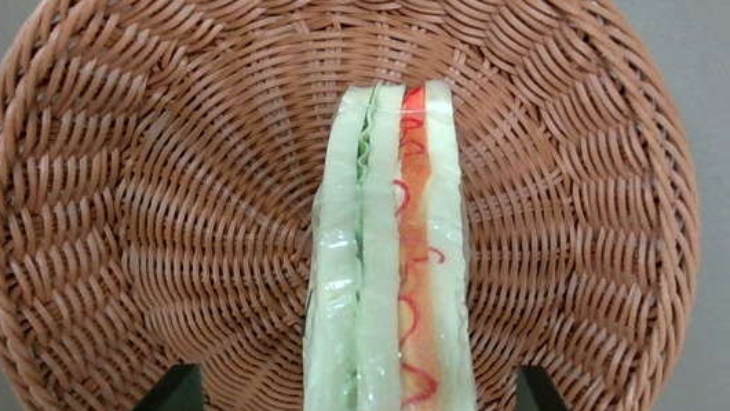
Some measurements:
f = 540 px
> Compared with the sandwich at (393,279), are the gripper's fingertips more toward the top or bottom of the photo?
Bottom.
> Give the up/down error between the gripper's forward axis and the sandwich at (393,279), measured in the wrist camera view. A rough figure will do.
Up: 0.03m.
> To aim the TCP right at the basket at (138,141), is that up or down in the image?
Up.
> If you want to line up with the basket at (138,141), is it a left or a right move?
Left.
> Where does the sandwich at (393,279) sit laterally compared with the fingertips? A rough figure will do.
Right: 0.01m.
